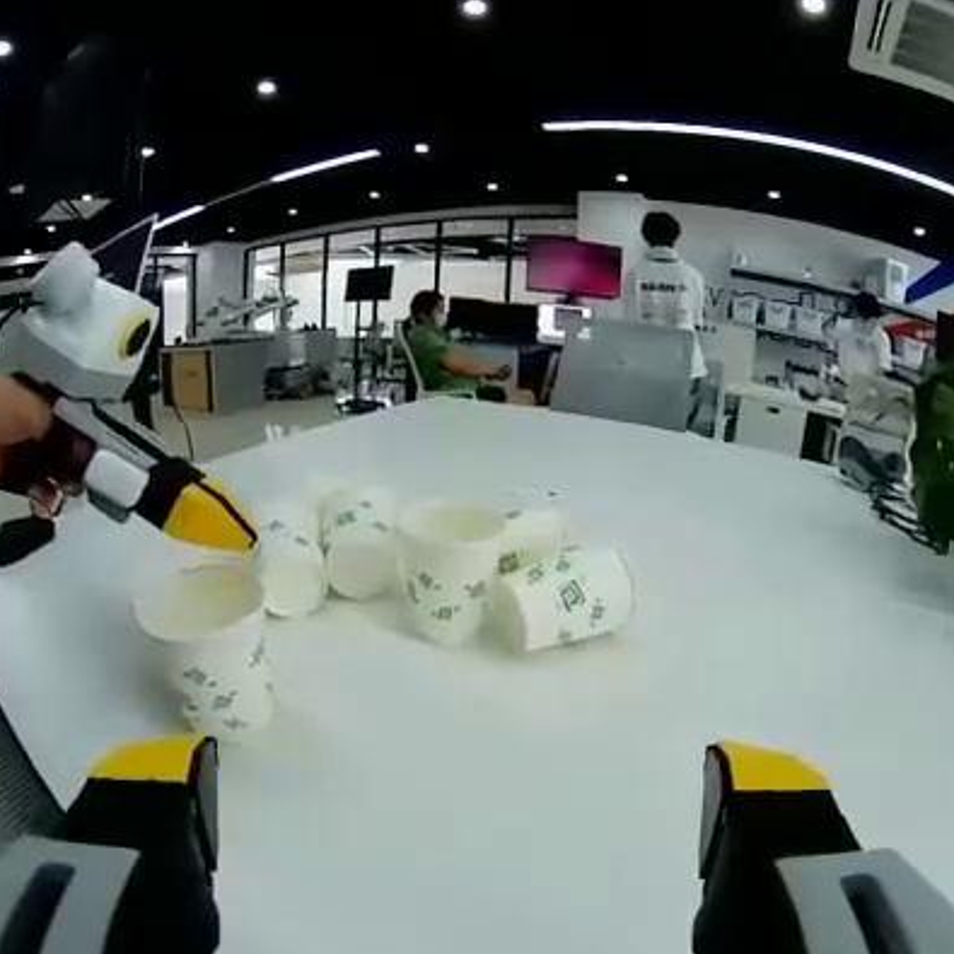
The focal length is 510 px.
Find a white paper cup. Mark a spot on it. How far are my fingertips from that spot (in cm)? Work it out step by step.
Where the fingertips would meet: at (499, 710), depth ≈ 12.8 cm
White paper cup: at (576, 595), depth ≈ 32.4 cm
Ahead = object depth − fingertip depth = 32.4 − 12.8 = 19.6 cm
Right of the fingertips ≈ 6.6 cm
Down from the fingertips ≈ 0.5 cm
Straight-line distance = √(ahead² + right² + down²) = √(19.6² + 6.6² + 0.5²) = 20.7 cm
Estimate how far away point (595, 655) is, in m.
0.337
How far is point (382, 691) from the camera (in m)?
0.296
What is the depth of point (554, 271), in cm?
285.7
